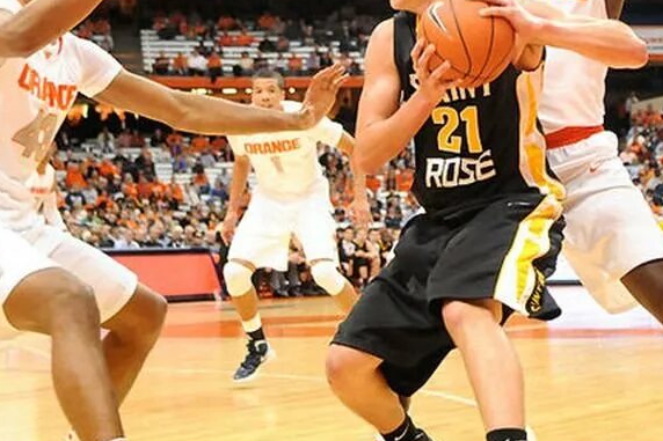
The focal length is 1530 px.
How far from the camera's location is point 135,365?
5460 millimetres

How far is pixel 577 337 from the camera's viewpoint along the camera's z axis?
13.7 metres

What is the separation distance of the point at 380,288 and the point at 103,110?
34458 mm

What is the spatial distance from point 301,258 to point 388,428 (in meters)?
21.5

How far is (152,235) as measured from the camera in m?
27.6

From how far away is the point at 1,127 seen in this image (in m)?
5.04

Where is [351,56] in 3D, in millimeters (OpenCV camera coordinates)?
(535, -4381, 40522)

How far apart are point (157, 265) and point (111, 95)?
17.8 meters

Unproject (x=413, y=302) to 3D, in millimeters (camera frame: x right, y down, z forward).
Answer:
(256, 257, 4794)

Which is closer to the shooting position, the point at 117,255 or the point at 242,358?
the point at 242,358

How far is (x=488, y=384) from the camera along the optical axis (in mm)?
4504

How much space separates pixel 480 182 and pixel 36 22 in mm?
1428

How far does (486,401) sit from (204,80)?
115ft

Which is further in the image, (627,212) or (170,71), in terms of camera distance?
(170,71)

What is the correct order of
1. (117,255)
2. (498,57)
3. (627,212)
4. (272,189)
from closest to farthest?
(498,57) → (627,212) → (272,189) → (117,255)

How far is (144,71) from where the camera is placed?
39.5 meters

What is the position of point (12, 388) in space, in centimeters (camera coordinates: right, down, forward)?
(-211, 111, 1043)

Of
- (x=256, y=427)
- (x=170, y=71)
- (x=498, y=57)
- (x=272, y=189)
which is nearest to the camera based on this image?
(x=498, y=57)

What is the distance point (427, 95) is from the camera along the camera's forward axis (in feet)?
14.3

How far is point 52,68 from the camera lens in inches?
204

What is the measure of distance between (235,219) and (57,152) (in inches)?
973

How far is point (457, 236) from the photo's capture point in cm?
472

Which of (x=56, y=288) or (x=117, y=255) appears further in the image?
(x=117, y=255)
